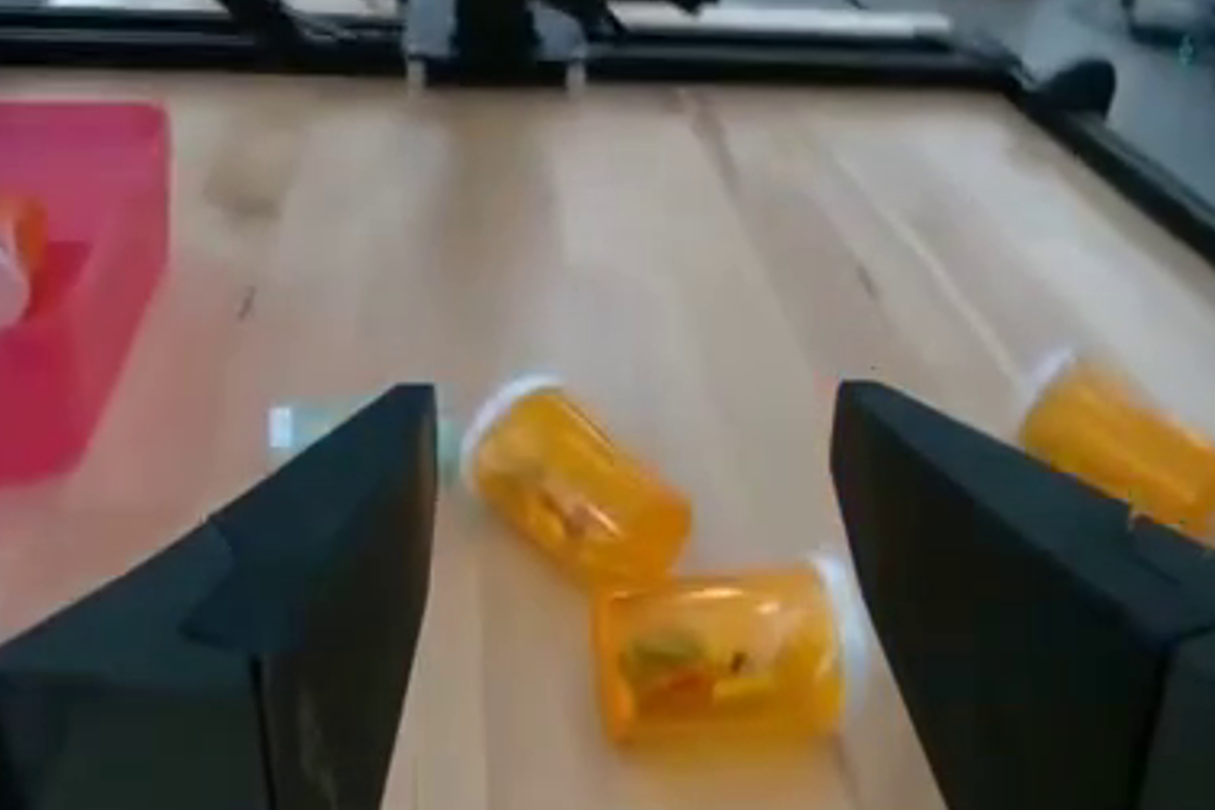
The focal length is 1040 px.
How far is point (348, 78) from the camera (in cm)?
70.5
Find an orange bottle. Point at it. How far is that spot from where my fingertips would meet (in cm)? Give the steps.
Where the fingertips would meet: pixel (668, 428), depth ≈ 10.9 cm
Orange bottle: pixel (551, 474), depth ≈ 32.7 cm
Forward = object depth - fingertip depth = 32.7 - 10.9 = 21.8 cm
Right of the fingertips ≈ -1.6 cm
Down from the fingertips ≈ 5.2 cm
Straight-line distance = sqrt(forward^2 + right^2 + down^2) = sqrt(21.8^2 + (-1.6)^2 + 5.2^2) = 22.5 cm
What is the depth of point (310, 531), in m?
0.071
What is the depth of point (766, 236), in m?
0.544
